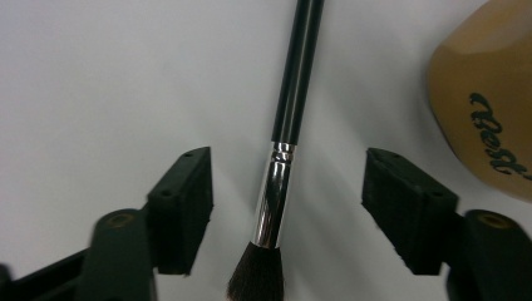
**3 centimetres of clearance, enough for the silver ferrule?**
yes

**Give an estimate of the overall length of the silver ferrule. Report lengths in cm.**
4.5

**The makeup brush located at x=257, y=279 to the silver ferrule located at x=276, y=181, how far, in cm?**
4.2

